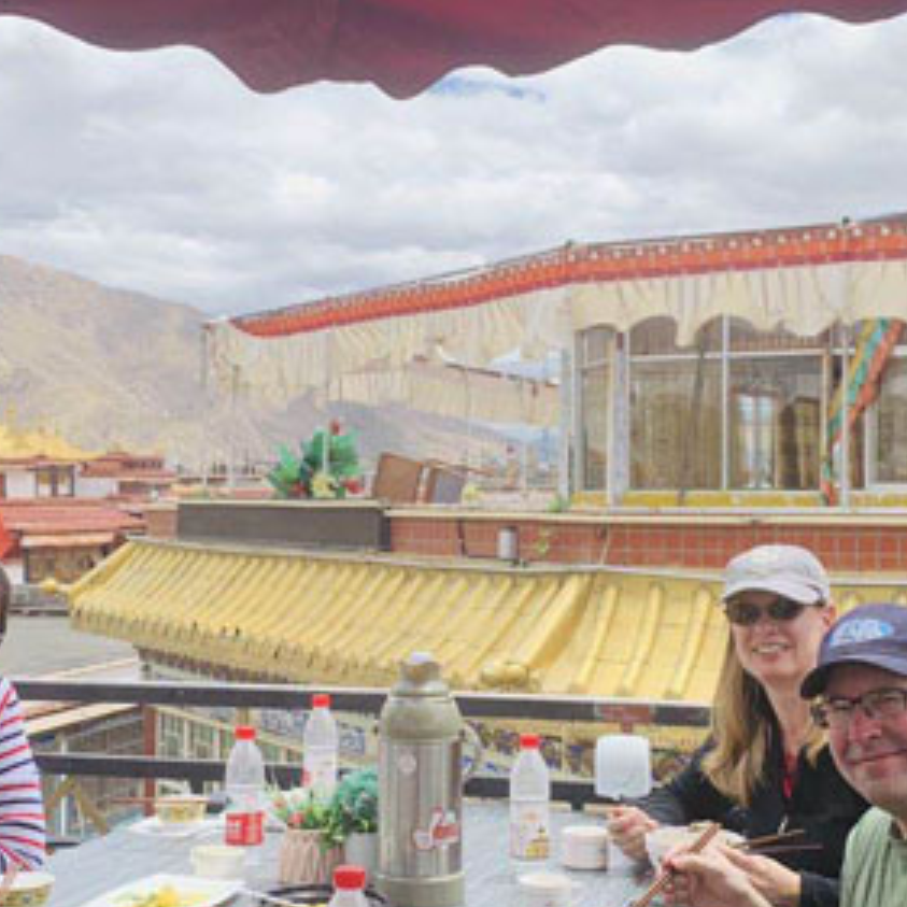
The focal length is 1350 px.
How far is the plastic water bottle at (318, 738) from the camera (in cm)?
360.7
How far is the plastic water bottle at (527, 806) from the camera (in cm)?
356.8
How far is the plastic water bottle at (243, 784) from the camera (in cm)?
369.5
